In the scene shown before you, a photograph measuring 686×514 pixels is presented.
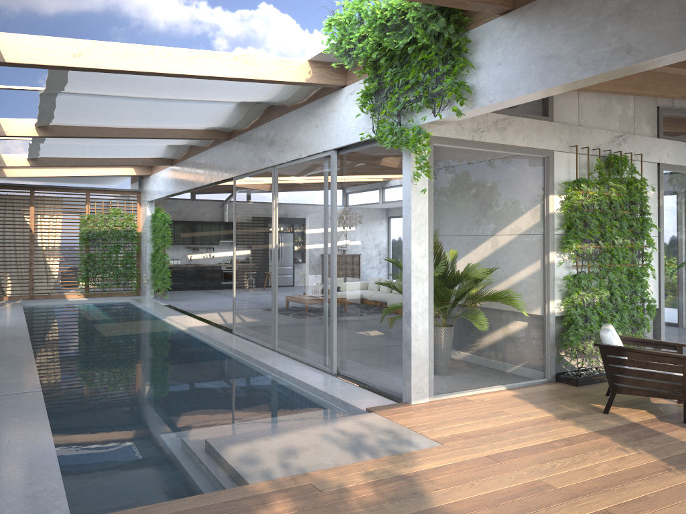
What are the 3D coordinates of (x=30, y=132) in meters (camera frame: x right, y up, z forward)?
(-4.74, 1.89, 9.01)

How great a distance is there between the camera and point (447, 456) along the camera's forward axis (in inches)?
174

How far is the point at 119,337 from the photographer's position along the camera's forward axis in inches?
404

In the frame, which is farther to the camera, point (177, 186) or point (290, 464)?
point (177, 186)

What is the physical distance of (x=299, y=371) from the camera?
7.43 metres

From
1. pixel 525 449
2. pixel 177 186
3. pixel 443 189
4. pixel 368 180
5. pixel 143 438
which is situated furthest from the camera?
pixel 177 186

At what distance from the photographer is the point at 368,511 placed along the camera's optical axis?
11.5 feet

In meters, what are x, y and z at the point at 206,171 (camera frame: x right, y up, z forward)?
(-2.69, 1.68, 11.72)

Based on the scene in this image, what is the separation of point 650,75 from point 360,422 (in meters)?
5.16

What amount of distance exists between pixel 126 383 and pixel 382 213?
11.8 ft

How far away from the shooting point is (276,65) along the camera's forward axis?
6.45m

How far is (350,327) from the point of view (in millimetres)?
7024

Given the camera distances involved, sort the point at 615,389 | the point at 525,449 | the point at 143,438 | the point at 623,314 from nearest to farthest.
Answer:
1. the point at 525,449
2. the point at 143,438
3. the point at 615,389
4. the point at 623,314

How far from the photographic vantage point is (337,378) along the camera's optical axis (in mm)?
7042

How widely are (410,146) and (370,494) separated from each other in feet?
10.6

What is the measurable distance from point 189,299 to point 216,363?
870 cm

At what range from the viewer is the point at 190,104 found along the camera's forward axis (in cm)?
847

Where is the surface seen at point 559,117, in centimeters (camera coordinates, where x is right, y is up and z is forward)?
(249, 161, 685)

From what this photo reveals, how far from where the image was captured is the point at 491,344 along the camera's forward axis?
640 cm

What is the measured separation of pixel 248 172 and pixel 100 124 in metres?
2.40

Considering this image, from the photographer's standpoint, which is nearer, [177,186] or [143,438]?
[143,438]

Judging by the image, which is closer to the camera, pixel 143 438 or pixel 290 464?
pixel 290 464

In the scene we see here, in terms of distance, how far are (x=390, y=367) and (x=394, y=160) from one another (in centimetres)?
218
